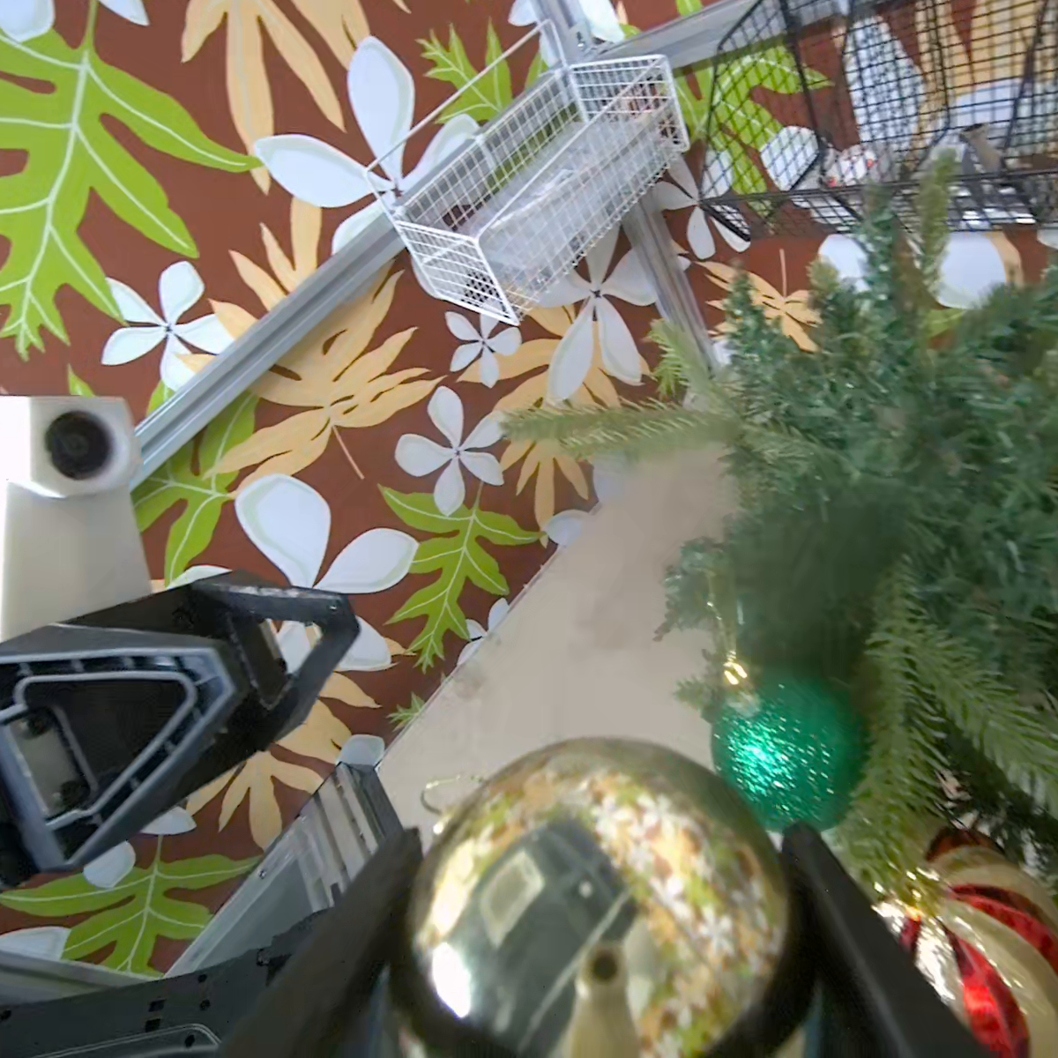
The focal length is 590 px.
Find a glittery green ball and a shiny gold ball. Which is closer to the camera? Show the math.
Glittery green ball: pixel (792, 747), depth ≈ 20.4 cm
Shiny gold ball: pixel (598, 905), depth ≈ 6.4 cm
Compare the depths: 6.4 < 20.4
Answer: shiny gold ball
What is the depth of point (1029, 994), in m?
0.17
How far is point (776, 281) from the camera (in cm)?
71.5
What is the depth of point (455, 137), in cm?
61.8
